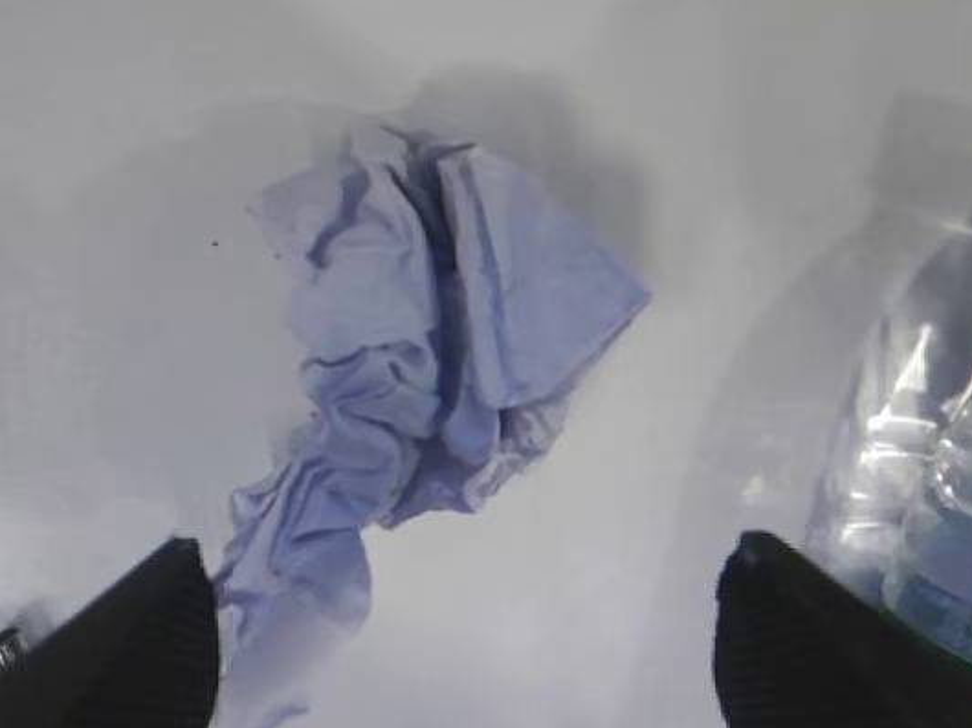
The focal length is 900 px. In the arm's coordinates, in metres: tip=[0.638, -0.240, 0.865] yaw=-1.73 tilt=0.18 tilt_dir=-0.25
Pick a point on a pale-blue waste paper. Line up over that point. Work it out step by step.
Pale-blue waste paper: pixel (453, 307)
Going straight down, the gripper lands at: (456, 480)
Gap right in the image ≈ -0.001 m
Gap up in the image ≈ 0.029 m
Image right, in the arm's axes = (cos(yaw), sin(yaw)) = (cos(-1.73), sin(-1.73)) = (-0.159, -0.987)
Image up, in the arm's axes = (-sin(yaw), cos(yaw)) = (0.987, -0.159)
Move = gap right × image right + gap up × image up = -0.001 × (-0.159, -0.987) + 0.029 × (0.987, -0.159) = (0.029, -0.004) m
Target = tip + move = (0.638, -0.240) + (0.029, -0.004) = (0.667, -0.244) m
Length of the move = √(0.029² + (-0.004)²) = 0.029 m
Already lined up (within 0.02 m)? 0.029 ≥ 0.02, so no
